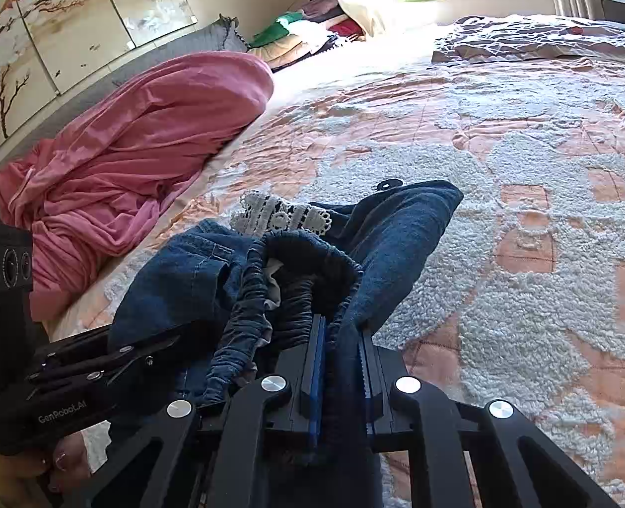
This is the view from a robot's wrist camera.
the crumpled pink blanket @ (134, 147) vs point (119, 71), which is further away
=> Point (119, 71)
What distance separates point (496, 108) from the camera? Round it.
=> 13 inches
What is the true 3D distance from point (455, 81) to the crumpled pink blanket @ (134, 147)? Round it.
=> 29 inches
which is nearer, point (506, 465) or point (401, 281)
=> Point (506, 465)
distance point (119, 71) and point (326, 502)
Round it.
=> 80 inches
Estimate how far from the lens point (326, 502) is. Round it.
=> 3 inches
